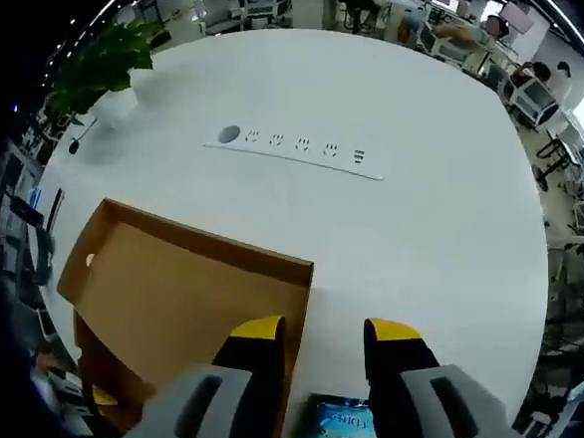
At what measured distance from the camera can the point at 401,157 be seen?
282mm

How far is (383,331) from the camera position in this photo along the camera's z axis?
0.268 feet

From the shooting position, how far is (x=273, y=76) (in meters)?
0.384

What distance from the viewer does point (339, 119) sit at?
0.316 meters

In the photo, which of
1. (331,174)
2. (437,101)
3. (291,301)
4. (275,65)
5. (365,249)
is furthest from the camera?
(275,65)

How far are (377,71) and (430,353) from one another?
54.0cm

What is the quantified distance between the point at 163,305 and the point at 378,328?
210mm

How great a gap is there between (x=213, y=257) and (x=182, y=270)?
0.041 m

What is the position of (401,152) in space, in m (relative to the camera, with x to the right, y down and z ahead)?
(0.167, -0.106, 0.285)

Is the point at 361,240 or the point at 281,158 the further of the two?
the point at 281,158

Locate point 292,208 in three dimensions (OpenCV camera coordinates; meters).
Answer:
(0.001, -0.013, 0.264)

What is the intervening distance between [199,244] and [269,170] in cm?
14.5

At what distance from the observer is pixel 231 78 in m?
0.399

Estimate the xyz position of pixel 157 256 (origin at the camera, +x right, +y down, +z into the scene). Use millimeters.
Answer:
(-156, 41, 204)

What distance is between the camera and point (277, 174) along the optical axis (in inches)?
11.17

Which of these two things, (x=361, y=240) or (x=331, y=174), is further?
(x=331, y=174)

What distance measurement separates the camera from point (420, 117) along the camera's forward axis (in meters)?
0.315

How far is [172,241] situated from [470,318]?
15.43 inches

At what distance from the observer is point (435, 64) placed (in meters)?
0.420

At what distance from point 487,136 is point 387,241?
40.3 cm

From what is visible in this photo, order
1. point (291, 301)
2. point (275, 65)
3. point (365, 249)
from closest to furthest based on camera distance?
point (291, 301) → point (365, 249) → point (275, 65)

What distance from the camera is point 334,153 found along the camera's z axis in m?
0.290
